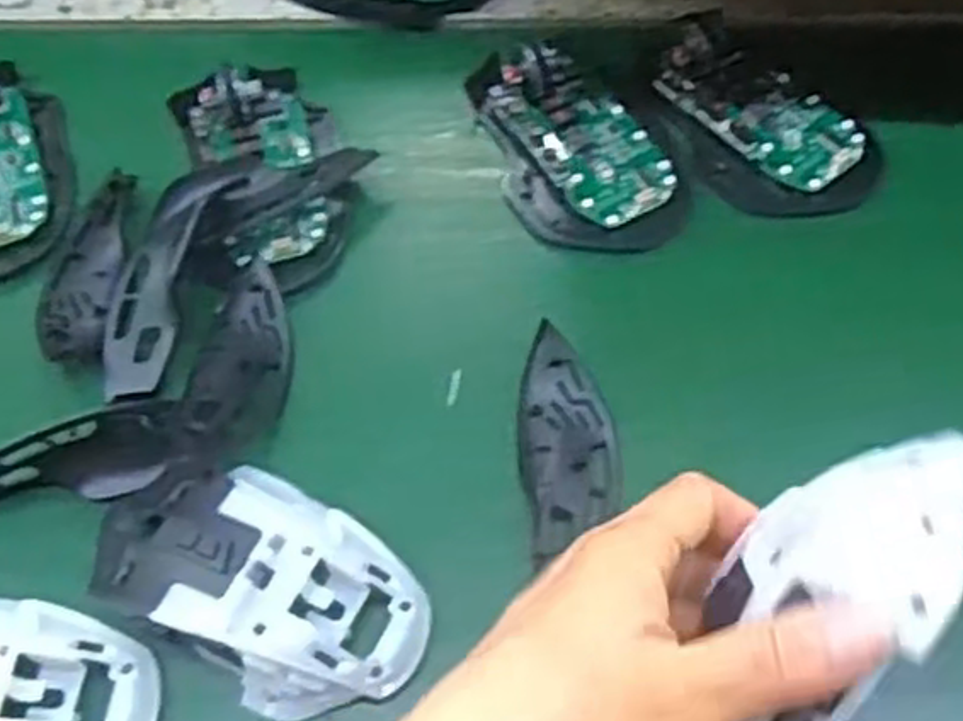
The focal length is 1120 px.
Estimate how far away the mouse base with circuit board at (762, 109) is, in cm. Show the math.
Edge pixels: (659, 54), (863, 203)
True size ≈ 10.7 cm
Size in pixels = √((863 - 659)² + (203 - 54)²) = 253 px
Distance = focal length × true size / size in pixels = 1120 × 10.7 / 253 = 47.4 cm
